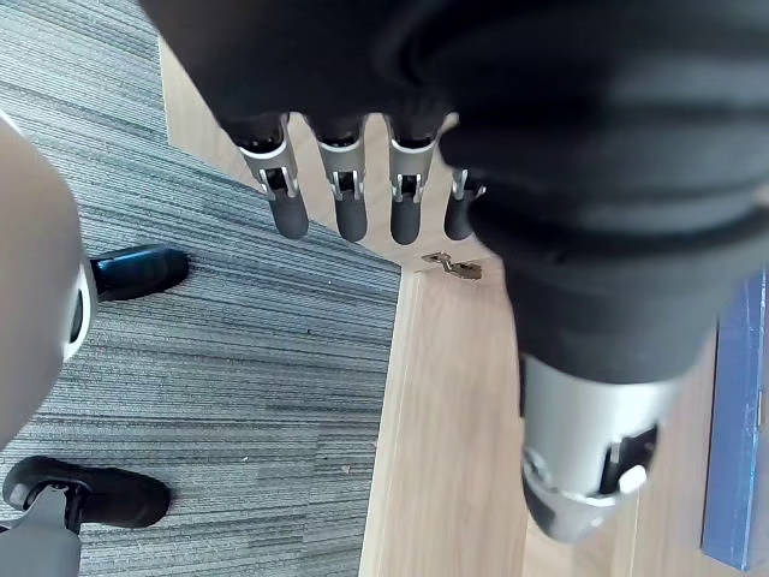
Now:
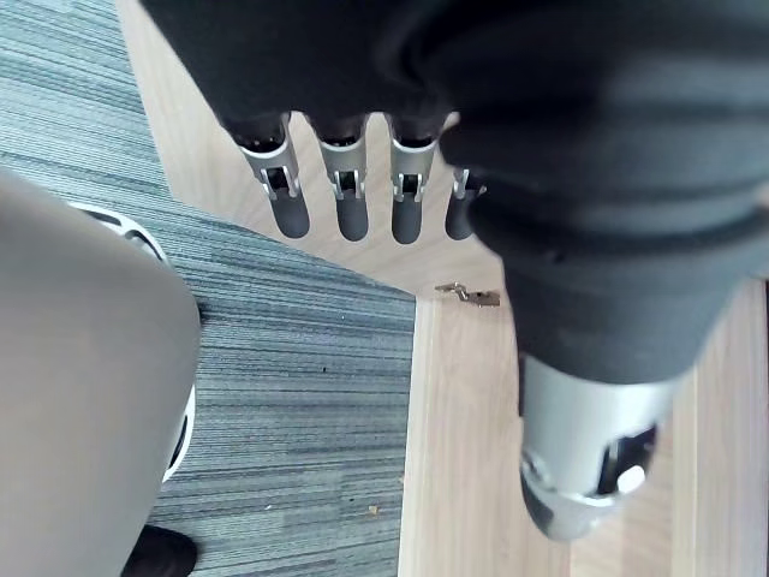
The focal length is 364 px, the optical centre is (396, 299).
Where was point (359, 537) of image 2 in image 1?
[331, 495]
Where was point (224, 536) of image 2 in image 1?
[198, 484]
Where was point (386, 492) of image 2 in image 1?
[359, 453]
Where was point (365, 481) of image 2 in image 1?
[340, 441]
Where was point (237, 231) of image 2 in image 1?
[230, 185]
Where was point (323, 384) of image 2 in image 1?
[306, 345]
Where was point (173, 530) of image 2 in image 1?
[146, 475]
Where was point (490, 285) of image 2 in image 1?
[473, 256]
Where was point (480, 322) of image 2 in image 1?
[461, 295]
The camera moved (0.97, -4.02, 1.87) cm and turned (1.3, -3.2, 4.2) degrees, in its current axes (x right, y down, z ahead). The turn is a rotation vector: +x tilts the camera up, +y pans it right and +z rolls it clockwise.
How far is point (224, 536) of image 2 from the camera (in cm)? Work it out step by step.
Same point in image 1: (198, 484)
Lens distortion: small
Without the rotation = (198, 484) rotated by (-1.3, 3.2, -4.2) degrees = (235, 502)
Shift in y = 502 - 536 = -34 px
Pixels from centre = 502 - 299 = 203 px
Depth = (focal length × move down - pixels from centre × move ahead) / shift = (364 × (-4.02) - 203 × 1.87) / (-34) = (-1463.28 - 379.61) / (-34) = -1842.89 / (-34) = 54.2 cm
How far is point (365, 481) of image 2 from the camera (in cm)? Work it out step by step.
Same point in image 1: (340, 441)
Lens distortion: small
Without the rotation = (340, 441) rotated by (-1.3, 3.2, -4.2) degrees = (371, 453)
Shift in y = 453 - 481 = -28 px
Pixels from centre = 453 - 299 = 154 px
Depth = (focal length × move down - pixels from centre × move ahead) / shift = (364 × (-4.02) - 154 × 1.87) / (-28) = (-1463.28 - 287.98) / (-28) = -1751.26 / (-28) = 62.5 cm
